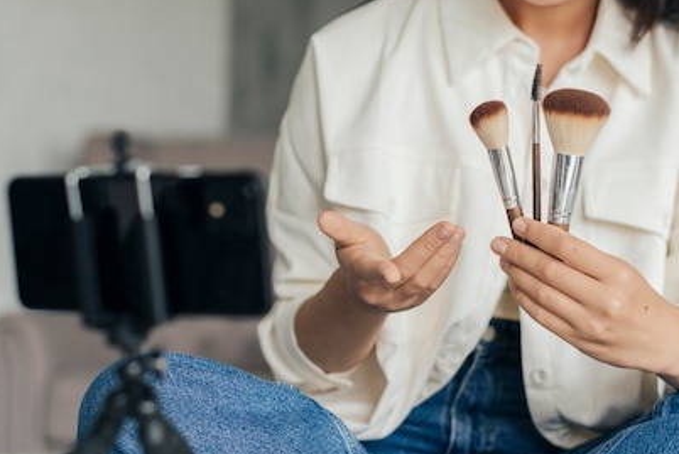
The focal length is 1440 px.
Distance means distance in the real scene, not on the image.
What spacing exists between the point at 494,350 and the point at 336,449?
29cm

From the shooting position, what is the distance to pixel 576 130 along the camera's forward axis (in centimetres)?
99

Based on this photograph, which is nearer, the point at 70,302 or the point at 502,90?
the point at 70,302

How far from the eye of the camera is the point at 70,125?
3523 mm

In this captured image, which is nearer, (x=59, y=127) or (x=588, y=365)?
(x=588, y=365)

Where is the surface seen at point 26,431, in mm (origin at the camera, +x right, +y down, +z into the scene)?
(-609, 398, 2818)

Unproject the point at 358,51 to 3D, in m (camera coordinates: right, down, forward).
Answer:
(0.02, -0.18, 1.49)

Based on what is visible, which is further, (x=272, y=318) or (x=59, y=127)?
(x=59, y=127)

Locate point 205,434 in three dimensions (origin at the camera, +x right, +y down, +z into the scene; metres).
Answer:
(-0.10, 0.16, 1.11)

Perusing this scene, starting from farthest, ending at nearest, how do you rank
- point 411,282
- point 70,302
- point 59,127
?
point 59,127 → point 411,282 → point 70,302

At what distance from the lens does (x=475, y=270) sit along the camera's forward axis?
1.38m

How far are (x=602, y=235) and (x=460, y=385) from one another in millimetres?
201

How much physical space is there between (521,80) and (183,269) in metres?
0.68

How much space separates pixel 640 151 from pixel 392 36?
29 centimetres

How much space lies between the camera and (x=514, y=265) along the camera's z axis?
101 cm

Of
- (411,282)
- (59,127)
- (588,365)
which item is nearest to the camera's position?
(411,282)

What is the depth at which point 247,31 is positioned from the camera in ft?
12.9

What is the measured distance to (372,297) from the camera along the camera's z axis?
1.14m

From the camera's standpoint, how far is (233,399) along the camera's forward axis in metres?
1.12

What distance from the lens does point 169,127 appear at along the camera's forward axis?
3808 millimetres

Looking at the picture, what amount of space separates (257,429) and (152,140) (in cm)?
250

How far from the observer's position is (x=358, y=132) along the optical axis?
144cm

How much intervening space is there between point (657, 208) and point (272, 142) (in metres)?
2.07
